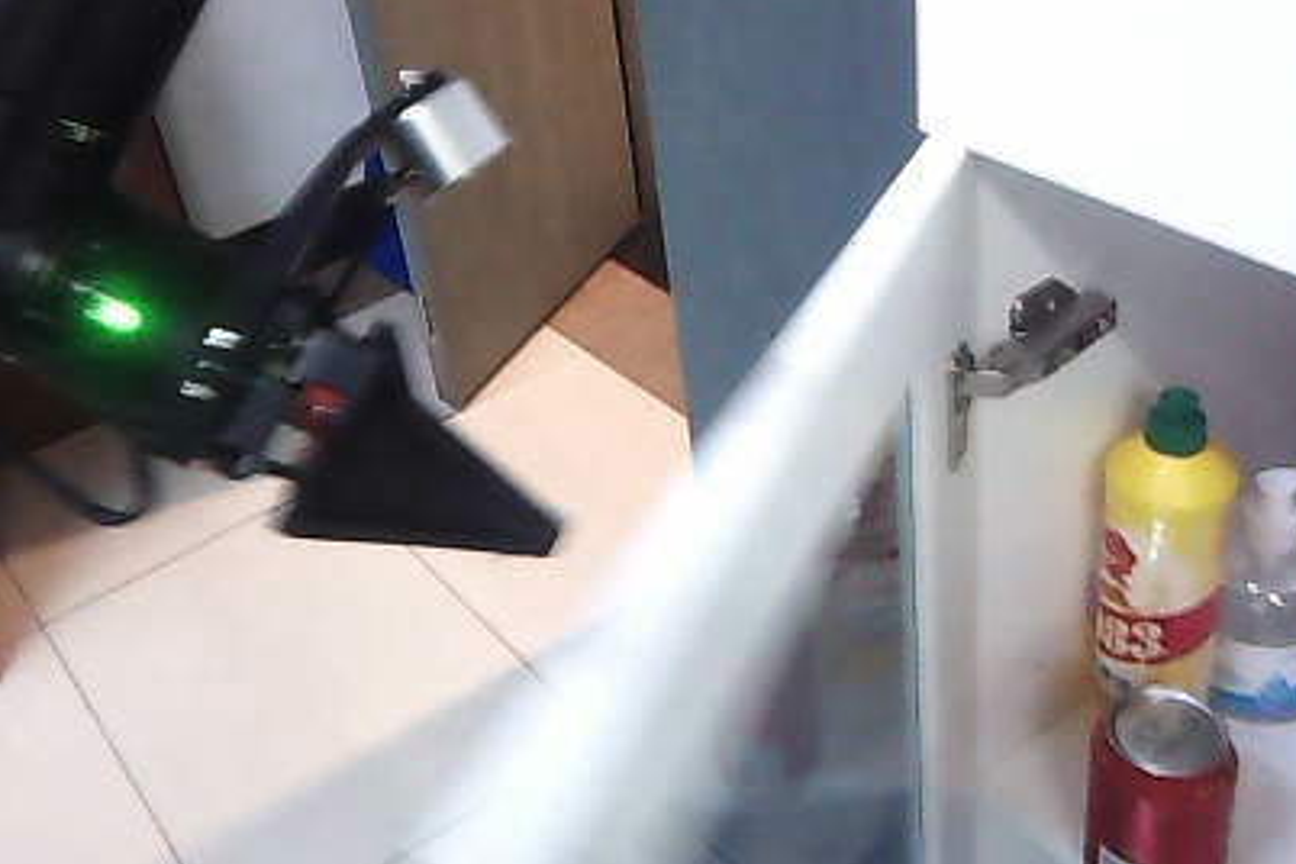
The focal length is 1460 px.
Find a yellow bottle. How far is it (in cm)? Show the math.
Position in the image: (1168, 478)
Edge pixels: (1105, 536), (1224, 546)
Span in pixels = √((1224 − 1105)² + (546 − 536)²) = 119 px
Actual span ≈ 5.7 cm
Distance = focal length × actual span ÷ span in pixels = 1460 × 5.7 ÷ 119 = 69.9 cm
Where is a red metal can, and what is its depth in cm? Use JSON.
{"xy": [1162, 785], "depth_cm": 68.5}
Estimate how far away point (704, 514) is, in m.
0.474
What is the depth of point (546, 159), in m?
2.144
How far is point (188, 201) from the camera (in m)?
2.237
